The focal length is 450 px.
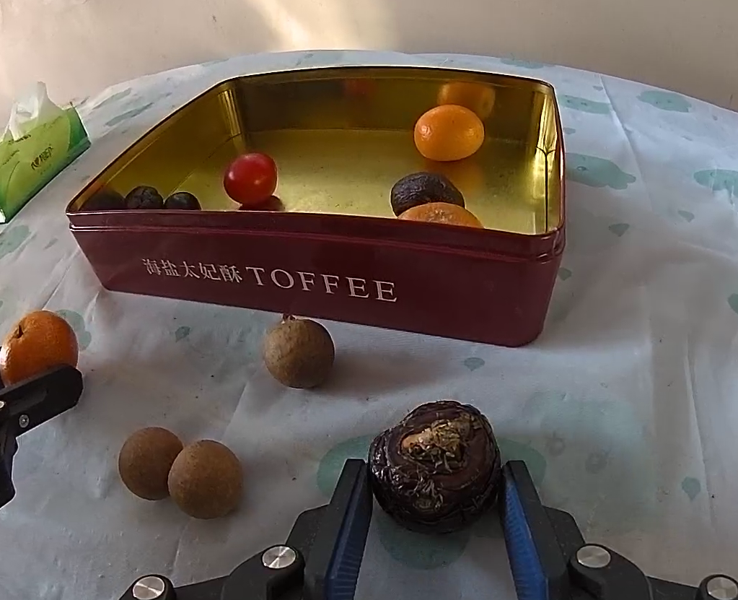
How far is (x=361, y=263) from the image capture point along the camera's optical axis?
0.502 ft

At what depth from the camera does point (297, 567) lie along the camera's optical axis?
0.073 m

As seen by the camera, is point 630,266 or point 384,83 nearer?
point 630,266

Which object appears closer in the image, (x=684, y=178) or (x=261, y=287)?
(x=261, y=287)

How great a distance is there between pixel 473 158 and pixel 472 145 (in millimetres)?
16

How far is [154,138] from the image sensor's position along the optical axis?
0.805 ft

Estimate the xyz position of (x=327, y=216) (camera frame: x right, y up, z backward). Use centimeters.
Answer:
(-1.4, 2.7, -14.3)

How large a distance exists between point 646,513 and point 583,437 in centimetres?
3.4

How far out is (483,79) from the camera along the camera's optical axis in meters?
0.250

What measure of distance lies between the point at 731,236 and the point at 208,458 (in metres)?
0.285

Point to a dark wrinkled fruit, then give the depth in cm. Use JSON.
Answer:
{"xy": [434, 464], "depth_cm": 10.3}

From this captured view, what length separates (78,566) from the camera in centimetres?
11.4

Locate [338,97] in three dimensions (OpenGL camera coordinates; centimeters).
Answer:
(-2.5, 14.3, -29.1)

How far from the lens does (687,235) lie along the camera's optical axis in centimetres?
19.7

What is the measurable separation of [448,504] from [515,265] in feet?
0.248

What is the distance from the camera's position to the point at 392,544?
0.115 metres

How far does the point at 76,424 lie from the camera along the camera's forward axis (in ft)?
0.518

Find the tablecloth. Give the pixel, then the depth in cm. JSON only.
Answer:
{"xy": [688, 411], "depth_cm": 12.8}

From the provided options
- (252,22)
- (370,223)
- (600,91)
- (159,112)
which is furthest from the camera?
(252,22)
